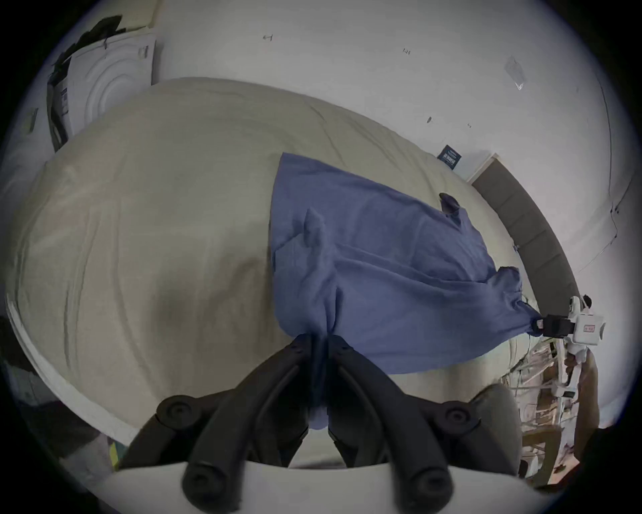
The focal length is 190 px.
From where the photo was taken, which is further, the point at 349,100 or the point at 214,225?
the point at 349,100

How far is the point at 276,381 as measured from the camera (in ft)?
0.213

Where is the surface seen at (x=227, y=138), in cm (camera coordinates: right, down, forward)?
(-16.4, -20.7, 26.2)

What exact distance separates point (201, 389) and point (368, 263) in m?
0.196

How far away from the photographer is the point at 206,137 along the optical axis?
0.809 ft

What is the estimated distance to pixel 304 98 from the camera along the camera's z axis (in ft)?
1.994

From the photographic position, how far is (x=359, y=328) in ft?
0.524

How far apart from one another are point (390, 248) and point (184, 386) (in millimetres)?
268

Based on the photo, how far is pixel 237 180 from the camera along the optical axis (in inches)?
8.76

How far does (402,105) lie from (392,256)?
1.041 m

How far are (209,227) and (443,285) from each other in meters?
0.304

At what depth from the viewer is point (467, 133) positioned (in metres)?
0.813

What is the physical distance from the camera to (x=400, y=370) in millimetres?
163

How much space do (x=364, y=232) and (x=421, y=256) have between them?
9.8cm

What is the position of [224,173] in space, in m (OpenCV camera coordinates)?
(-0.131, -0.114, 0.220)

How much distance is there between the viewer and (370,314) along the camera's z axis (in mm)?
173

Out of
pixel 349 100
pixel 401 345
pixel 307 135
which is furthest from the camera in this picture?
pixel 349 100

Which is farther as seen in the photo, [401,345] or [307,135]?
[307,135]

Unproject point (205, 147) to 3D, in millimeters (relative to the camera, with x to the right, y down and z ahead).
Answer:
(-186, -178, 234)

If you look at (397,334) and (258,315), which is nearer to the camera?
(258,315)

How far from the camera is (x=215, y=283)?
0.504ft

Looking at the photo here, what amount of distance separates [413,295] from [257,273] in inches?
6.98

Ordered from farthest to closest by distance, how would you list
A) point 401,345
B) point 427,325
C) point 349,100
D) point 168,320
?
point 349,100 → point 427,325 → point 401,345 → point 168,320
